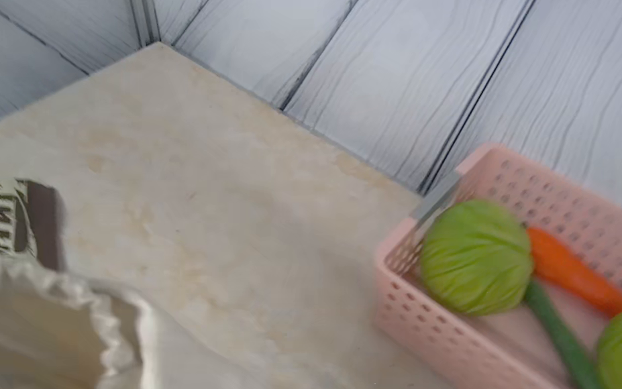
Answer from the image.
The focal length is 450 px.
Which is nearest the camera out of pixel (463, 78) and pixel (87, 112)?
Pixel (463, 78).
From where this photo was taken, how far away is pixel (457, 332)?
0.33 meters.
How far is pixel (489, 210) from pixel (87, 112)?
0.50 meters.
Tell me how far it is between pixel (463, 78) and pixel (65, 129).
0.47 meters.
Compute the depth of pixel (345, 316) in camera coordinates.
0.41 meters.
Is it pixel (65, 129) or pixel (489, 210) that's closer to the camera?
Pixel (489, 210).
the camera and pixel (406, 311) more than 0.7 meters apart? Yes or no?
No.
